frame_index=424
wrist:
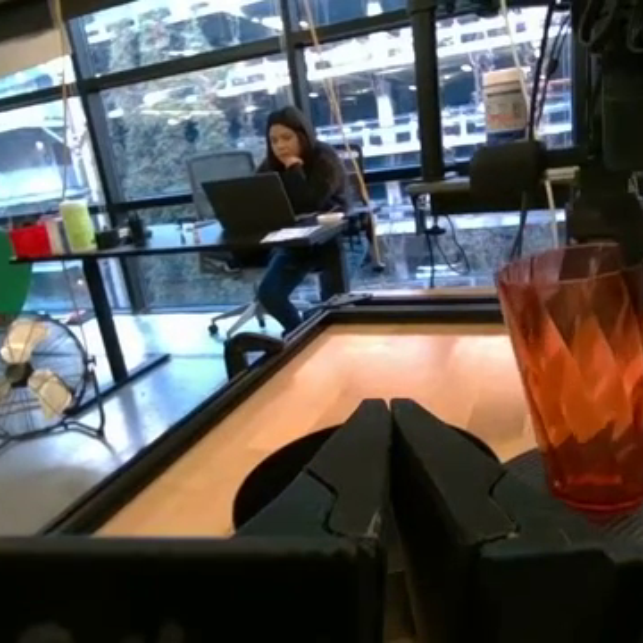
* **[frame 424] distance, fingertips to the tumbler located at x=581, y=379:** 269 millimetres
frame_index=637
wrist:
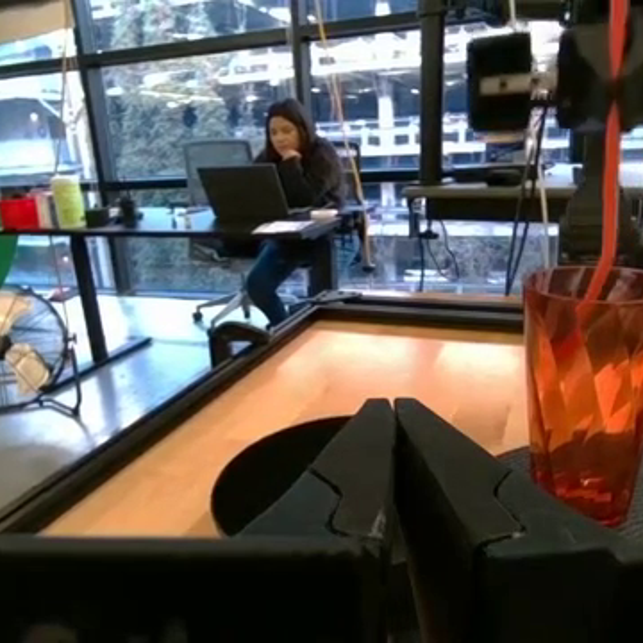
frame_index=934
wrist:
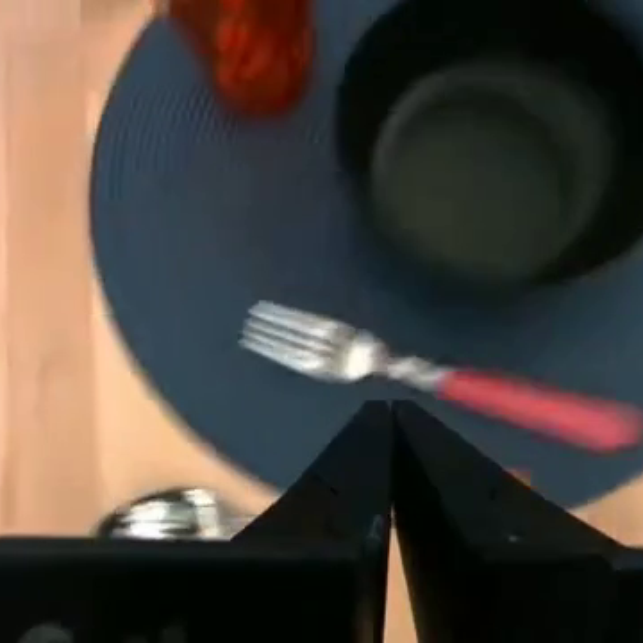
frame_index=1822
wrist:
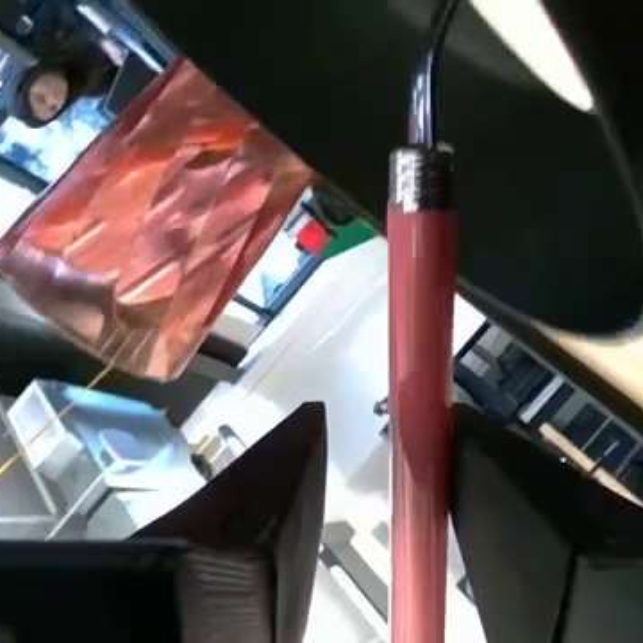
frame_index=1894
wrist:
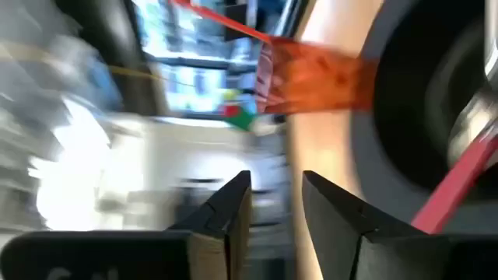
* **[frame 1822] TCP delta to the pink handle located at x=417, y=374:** Right by 3 millimetres, up by 16 millimetres and back by 10 millimetres
